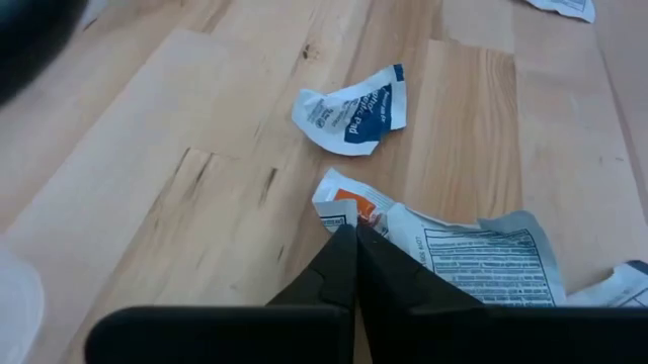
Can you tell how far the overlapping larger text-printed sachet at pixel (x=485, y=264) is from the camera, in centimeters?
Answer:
I'd estimate 10.4 centimeters.
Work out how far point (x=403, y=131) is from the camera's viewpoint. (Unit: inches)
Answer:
Roughly 5.4 inches.
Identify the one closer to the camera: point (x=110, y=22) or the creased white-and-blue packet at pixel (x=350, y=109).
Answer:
The nearer one is the creased white-and-blue packet at pixel (x=350, y=109).
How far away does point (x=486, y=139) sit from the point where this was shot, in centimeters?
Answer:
The depth is 13.5 centimeters.
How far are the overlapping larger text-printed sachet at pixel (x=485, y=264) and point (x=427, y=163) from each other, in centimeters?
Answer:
It's about 4.3 centimeters.
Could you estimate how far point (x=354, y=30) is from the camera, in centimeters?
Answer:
17.0 centimeters.
